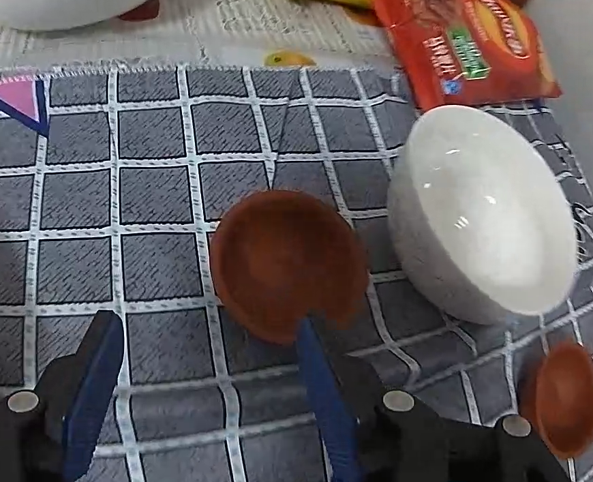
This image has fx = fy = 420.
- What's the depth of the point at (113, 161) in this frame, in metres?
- roughly 0.204 m
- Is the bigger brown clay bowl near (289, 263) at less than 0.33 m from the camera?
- yes
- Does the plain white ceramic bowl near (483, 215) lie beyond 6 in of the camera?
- yes
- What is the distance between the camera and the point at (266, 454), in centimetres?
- roughly 16.8 cm
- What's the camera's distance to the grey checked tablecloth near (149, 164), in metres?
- roughly 0.211 m
